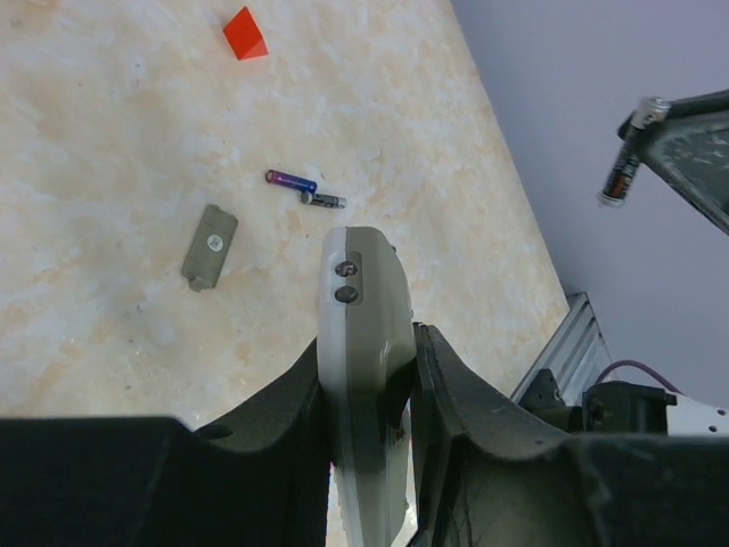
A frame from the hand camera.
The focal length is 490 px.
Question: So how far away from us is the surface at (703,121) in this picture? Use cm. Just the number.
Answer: 16.8

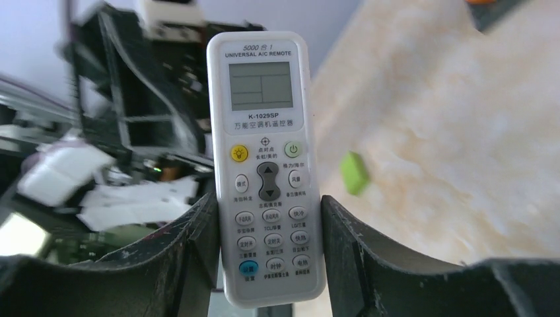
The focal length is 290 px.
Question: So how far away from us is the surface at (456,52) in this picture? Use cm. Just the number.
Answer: 25.4

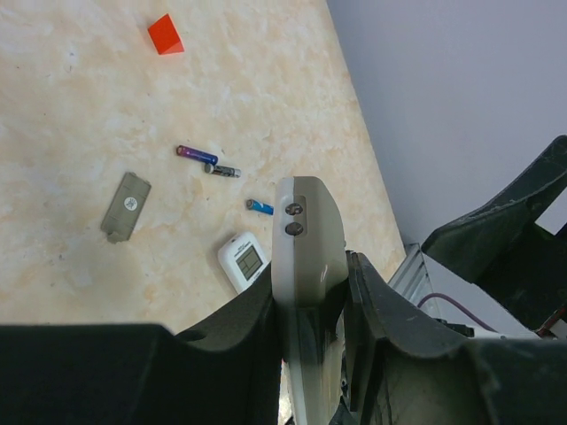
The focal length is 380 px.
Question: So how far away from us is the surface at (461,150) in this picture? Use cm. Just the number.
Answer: 68.6

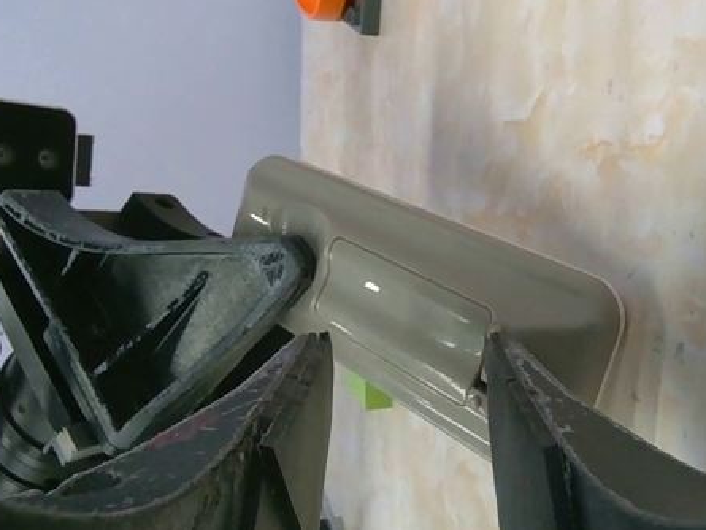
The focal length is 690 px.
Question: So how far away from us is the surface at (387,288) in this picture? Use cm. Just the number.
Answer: 17.4

